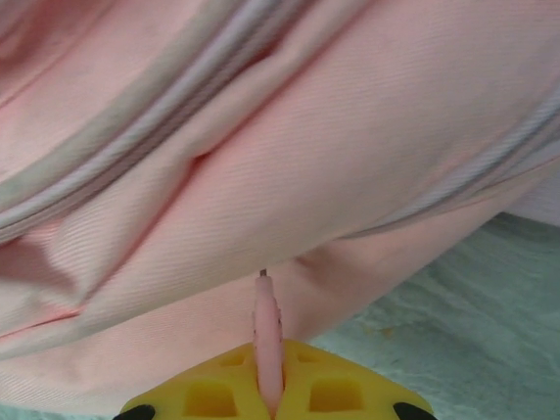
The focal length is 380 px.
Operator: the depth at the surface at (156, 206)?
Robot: 6.6 cm
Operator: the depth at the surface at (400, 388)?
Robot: 6.8 cm
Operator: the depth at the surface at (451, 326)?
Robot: 14.5 cm
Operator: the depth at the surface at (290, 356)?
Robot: 8.2 cm
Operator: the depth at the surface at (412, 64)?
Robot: 6.8 cm
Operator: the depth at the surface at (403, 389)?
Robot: 6.7 cm
